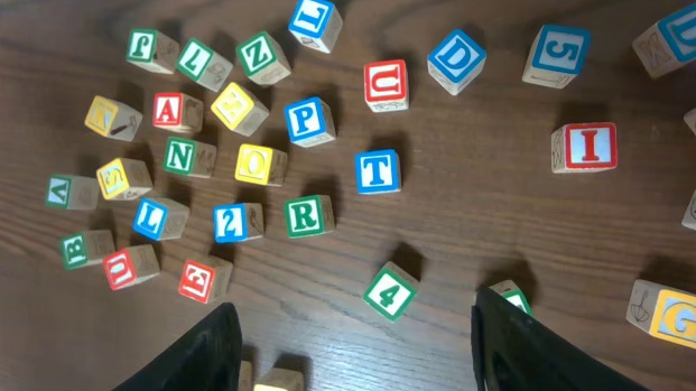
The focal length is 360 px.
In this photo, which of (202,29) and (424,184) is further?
(202,29)

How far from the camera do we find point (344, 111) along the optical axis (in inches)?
12.06

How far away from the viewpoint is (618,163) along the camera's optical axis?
25.6cm

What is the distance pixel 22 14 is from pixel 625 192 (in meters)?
0.61

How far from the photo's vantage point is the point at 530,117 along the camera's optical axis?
0.888 ft

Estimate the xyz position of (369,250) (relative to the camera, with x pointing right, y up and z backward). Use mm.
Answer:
(17, -45, -298)

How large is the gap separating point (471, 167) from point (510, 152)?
30 millimetres

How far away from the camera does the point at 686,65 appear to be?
0.25 meters

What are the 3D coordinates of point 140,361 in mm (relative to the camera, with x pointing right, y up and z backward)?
(-202, -162, -351)

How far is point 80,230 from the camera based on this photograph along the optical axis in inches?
14.69

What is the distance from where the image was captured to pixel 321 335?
30.7cm

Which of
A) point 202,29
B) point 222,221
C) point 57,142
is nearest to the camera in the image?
point 222,221

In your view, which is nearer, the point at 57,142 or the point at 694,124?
the point at 694,124

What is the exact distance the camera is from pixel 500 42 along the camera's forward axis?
27.7cm

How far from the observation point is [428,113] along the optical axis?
0.29 meters

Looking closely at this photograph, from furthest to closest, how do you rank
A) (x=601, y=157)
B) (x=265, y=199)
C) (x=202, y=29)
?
(x=202, y=29)
(x=265, y=199)
(x=601, y=157)

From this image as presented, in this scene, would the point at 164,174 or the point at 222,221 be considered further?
the point at 164,174

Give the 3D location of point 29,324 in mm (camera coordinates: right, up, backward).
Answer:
(-343, -139, -387)

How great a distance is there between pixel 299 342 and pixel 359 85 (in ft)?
0.73

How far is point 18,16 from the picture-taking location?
403 millimetres

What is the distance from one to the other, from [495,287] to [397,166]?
0.375 feet

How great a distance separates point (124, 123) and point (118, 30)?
0.11m

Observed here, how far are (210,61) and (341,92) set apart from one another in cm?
11.5
